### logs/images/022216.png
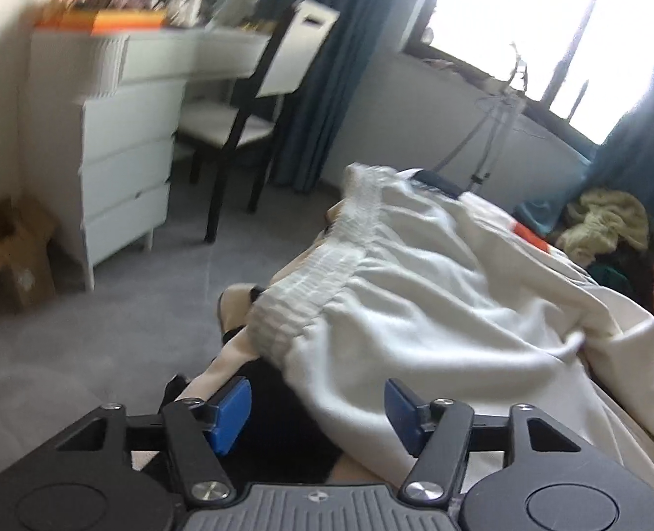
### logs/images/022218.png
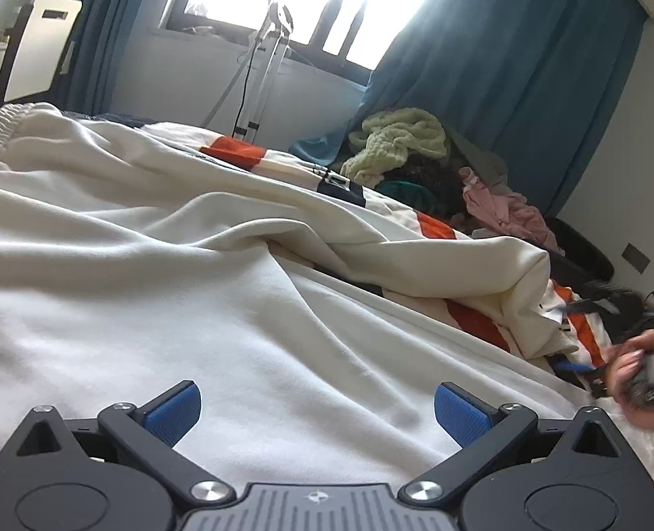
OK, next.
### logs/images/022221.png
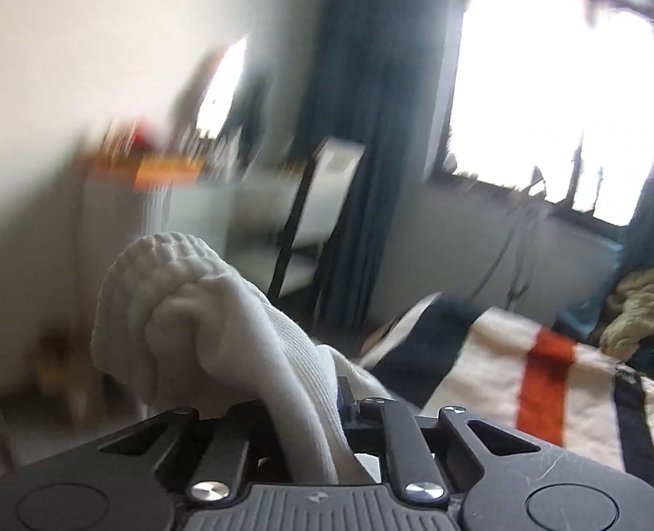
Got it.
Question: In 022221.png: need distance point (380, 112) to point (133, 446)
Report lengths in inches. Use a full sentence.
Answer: A string stretched from point (380, 112) to point (133, 446) would measure 75.5 in.

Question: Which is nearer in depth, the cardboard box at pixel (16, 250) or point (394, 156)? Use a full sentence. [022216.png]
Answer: Between the cardboard box at pixel (16, 250) and point (394, 156), the one that comes first in depth is the cardboard box at pixel (16, 250).

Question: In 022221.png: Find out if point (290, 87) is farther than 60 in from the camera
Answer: Yes.

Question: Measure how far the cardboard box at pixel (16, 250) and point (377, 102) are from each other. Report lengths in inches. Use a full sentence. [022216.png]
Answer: The Euclidean distance from the cardboard box at pixel (16, 250) to point (377, 102) measures 65.9 in.

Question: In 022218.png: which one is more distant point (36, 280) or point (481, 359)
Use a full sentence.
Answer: Of point (36, 280) and point (481, 359), the camera is farther from point (481, 359).

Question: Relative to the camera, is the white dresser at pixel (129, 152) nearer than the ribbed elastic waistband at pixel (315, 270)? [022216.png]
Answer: No.

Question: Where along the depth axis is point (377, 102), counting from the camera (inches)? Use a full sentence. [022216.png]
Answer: The z-distance from the camera to point (377, 102) is 67.1 in.

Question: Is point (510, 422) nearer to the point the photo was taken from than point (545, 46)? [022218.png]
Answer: Yes.

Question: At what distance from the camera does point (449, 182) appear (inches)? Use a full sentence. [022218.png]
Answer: From where the picture was taken, point (449, 182) is about 54.1 in away.

